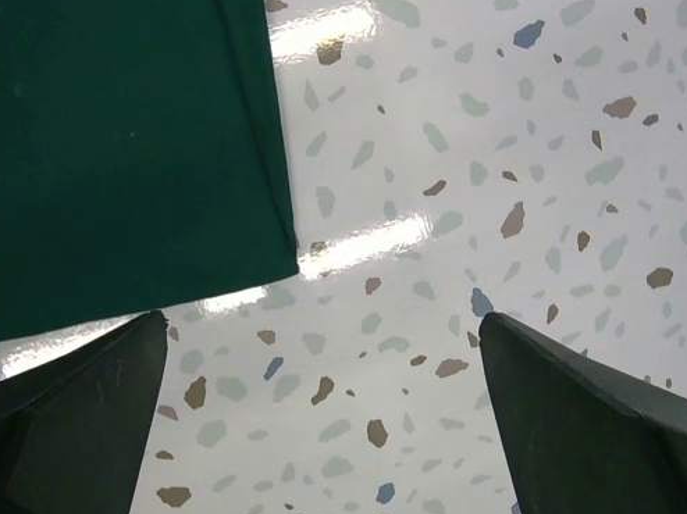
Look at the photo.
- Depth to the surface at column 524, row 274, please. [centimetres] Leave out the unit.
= 33.7
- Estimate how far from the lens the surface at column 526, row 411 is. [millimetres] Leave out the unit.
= 118
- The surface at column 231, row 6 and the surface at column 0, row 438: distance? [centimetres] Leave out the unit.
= 24.2
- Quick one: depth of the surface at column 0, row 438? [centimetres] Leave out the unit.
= 7.3
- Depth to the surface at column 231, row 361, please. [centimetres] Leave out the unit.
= 31.1
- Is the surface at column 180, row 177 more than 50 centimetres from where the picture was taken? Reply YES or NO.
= NO
